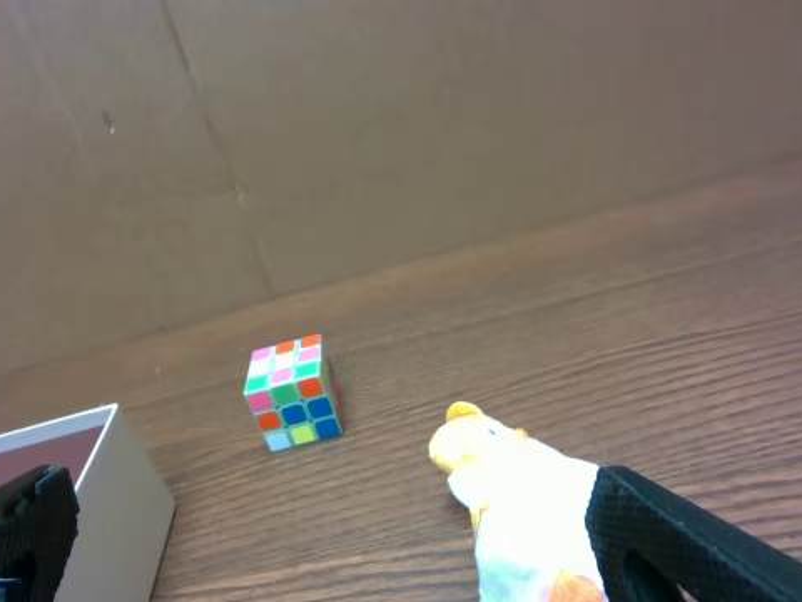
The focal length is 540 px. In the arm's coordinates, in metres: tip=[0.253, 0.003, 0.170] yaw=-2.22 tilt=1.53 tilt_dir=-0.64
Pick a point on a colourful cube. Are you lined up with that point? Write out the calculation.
Colourful cube: pixel (291, 393)
Where the gripper would land if lowered vertically: below the picture
Error right in the picture ≈ -0.068 m
Error up in the picture ≈ 0.237 m
Picture right, in the arm's axes = (cos(yaw), sin(yaw)) = (cos(-2.22), sin(-2.22)) = (-0.605, -0.797)
Picture up, in the arm's axes = (-sin(yaw), cos(yaw)) = (0.797, -0.605)
Move = error right × picture right + error up × picture up = -0.068 × (-0.605, -0.797) + 0.237 × (0.797, -0.605) = (0.230, -0.089) m
Goal = tip + move = (0.253, 0.003) + (0.230, -0.089) = (0.483, -0.086) m
Distance to move = √(0.230² + (-0.089)²) = 0.247 m
Lined up (within 0.02 m)? 0.247 ≥ 0.02, so no
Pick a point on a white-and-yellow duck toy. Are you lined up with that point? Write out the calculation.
White-and-yellow duck toy: pixel (522, 502)
Where the gripper would land if lowered vertically: below the picture
Error right in the picture ≈ 0.050 m
Error up in the picture ≈ 0.101 m
Picture right, in the arm's axes = (cos(yaw), sin(yaw)) = (cos(-2.22), sin(-2.22)) = (-0.605, -0.797)
Picture up, in the arm's axes = (-sin(yaw), cos(yaw)) = (0.797, -0.605)
Move = error right × picture right + error up × picture up = 0.050 × (-0.605, -0.797) + 0.101 × (0.797, -0.605) = (0.050, -0.101) m
Goal = tip + move = (0.253, 0.003) + (0.050, -0.101) = (0.303, -0.098) m
Distance to move = √(0.050² + (-0.101)²) = 0.113 m
Lined up (within 0.02 m)? 0.113 ≥ 0.02, so no
